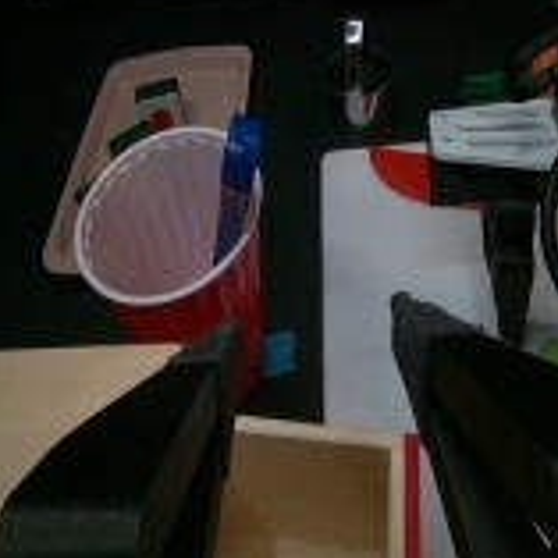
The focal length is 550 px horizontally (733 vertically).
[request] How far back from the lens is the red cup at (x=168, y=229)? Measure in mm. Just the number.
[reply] 336
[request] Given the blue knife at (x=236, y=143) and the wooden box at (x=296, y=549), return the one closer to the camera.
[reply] blue knife
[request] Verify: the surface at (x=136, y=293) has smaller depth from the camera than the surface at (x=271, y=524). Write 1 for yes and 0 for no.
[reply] 0
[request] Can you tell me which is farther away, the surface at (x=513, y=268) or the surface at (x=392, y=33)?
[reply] surface at (x=392, y=33)
